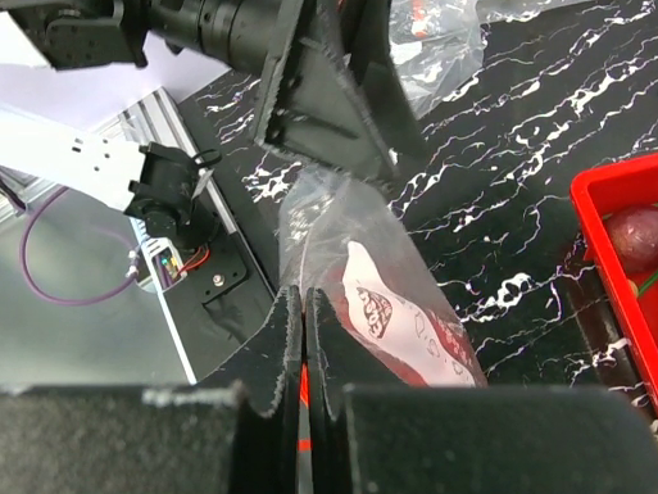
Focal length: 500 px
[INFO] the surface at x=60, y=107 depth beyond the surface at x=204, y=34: 45.2 centimeters
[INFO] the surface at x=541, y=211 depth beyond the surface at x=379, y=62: 19.3 centimeters
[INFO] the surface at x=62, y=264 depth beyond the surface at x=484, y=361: 21.3 centimeters
